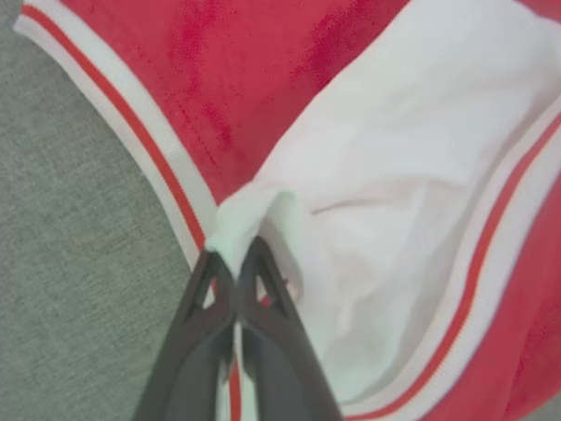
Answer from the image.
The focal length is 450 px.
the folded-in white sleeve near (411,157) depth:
14 cm
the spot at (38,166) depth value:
15 cm
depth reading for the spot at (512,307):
15 cm
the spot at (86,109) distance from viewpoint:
15 cm
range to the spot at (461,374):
15 cm
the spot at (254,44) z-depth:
14 cm
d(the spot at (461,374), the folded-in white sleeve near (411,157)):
7 cm
